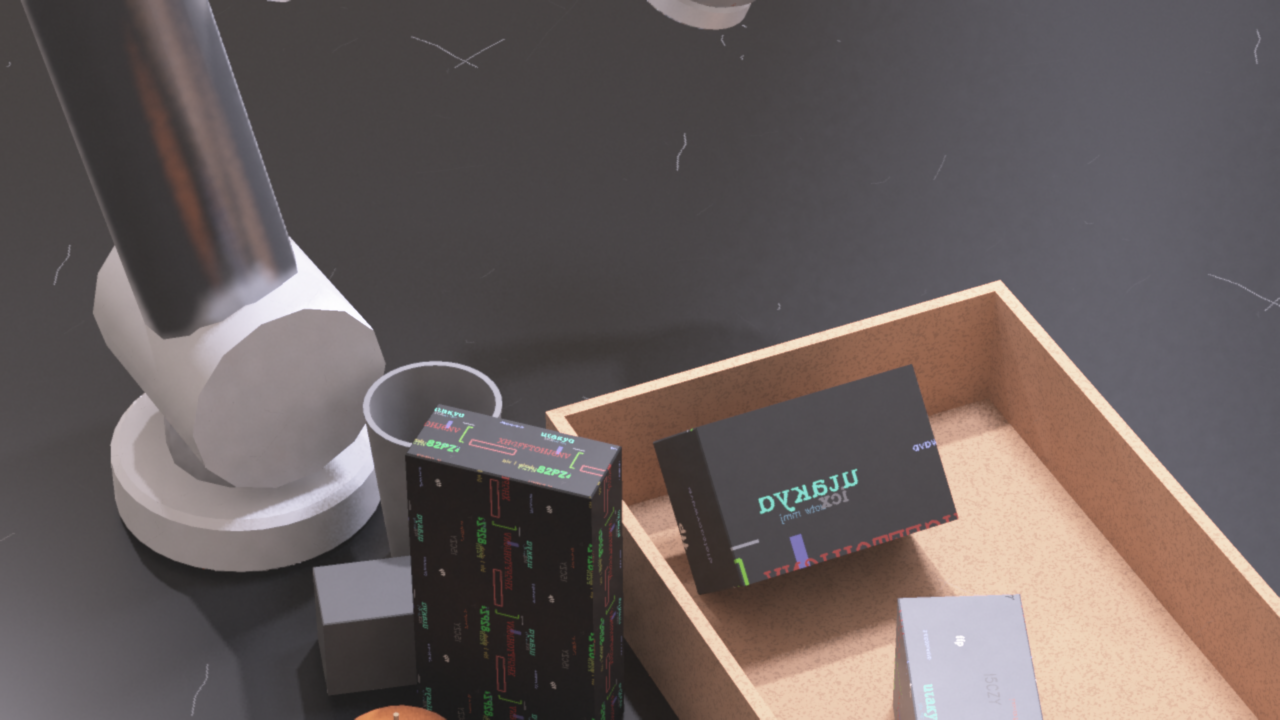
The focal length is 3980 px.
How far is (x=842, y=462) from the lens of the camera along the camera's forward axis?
1958mm

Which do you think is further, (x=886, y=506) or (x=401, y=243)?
(x=401, y=243)

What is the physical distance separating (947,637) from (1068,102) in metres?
0.56

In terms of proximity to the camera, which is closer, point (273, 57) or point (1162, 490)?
point (1162, 490)

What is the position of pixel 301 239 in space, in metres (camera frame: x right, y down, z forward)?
(-0.191, -0.068, 2.242)

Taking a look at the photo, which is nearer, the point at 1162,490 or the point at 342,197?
the point at 1162,490

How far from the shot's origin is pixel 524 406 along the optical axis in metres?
2.12

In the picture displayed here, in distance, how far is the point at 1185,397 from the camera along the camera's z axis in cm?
212.7

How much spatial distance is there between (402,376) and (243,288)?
99 millimetres

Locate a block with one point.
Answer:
[366,624]

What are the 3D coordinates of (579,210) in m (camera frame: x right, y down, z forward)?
(-0.034, -0.085, 2.262)

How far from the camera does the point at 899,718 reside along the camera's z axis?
1.90 meters

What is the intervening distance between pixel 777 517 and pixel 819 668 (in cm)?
7.9

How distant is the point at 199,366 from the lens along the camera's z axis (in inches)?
76.46

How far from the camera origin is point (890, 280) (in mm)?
2209

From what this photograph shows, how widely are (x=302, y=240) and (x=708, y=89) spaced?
0.900 ft

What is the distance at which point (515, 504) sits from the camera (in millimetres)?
1823

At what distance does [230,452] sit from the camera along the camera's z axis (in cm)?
196.9
